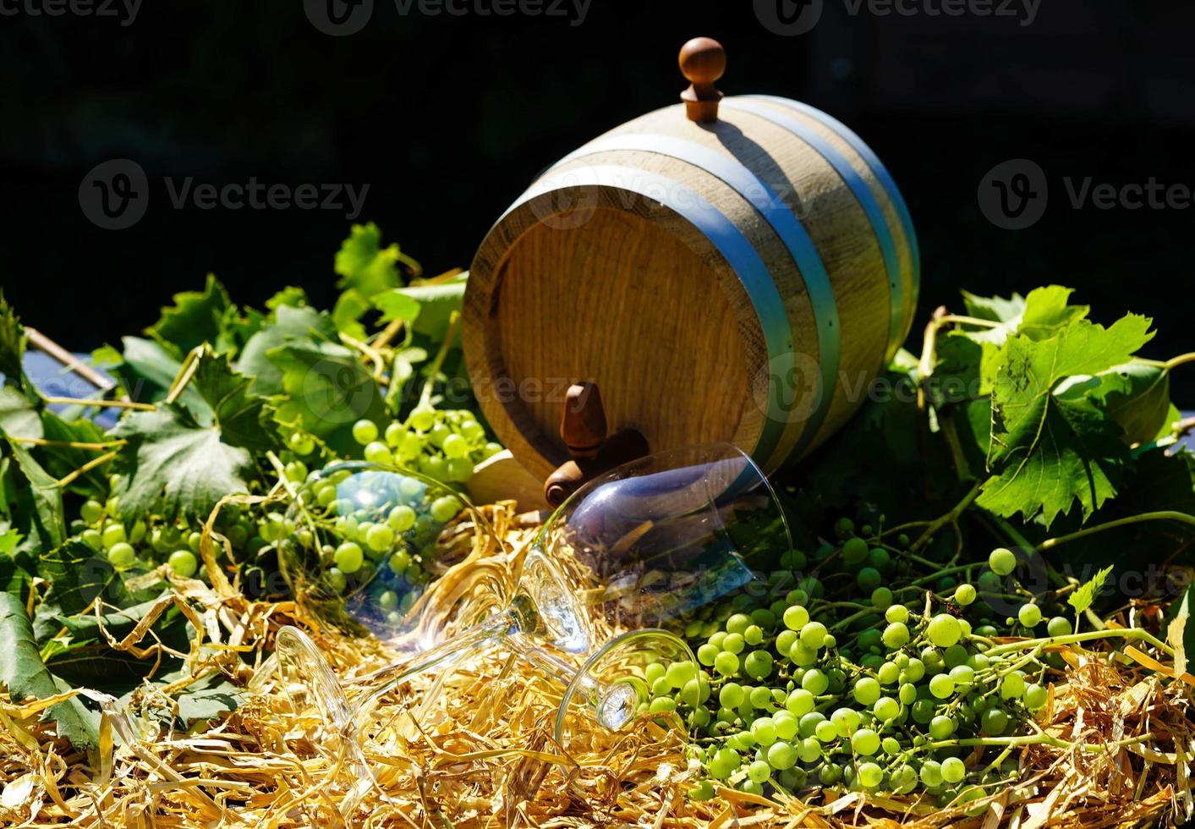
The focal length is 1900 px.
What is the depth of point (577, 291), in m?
0.816
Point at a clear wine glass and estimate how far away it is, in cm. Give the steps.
Location: (559, 588)
Endpoints: (280, 634), (789, 545)
Size in pixels = sqrt((789 - 280)^2 + (634 - 545)^2) = 517 px
Actual size: about 19.5 cm
Distance from the camera = focal length * actual size / size in pixels = 1900 * 19.5 / 517 = 71.7 cm
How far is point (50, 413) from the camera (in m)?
0.885
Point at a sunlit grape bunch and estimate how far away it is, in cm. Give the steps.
Location: (865, 675)
Endpoints: (643, 707), (1070, 639)
Size in pixels = sqrt((1070 - 643)^2 + (707 - 639)^2) = 432 px
Actual size: about 15.7 cm
Distance from the camera = focal length * actual size / size in pixels = 1900 * 15.7 / 432 = 69.1 cm
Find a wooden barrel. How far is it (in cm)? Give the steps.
Location: (697, 284)
Endpoints: (468, 345), (912, 227)
Size in pixels = sqrt((912 - 468)^2 + (345 - 227)^2) = 459 px
Actual size: about 19.4 cm
Distance from the camera = focal length * actual size / size in pixels = 1900 * 19.4 / 459 = 80.3 cm
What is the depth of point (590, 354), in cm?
82.6
